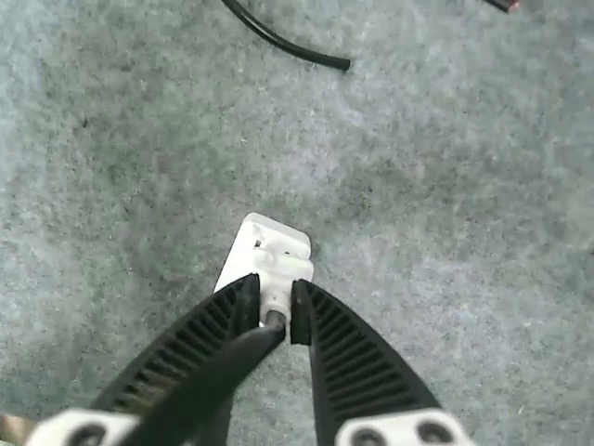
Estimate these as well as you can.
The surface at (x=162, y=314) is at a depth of 205 millimetres.
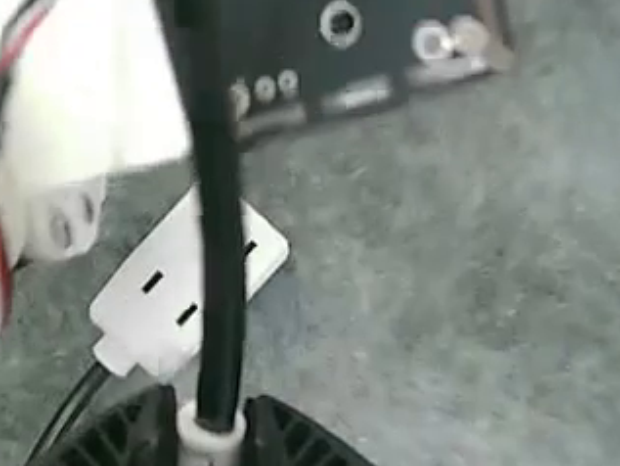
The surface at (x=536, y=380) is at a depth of 252 millimetres.
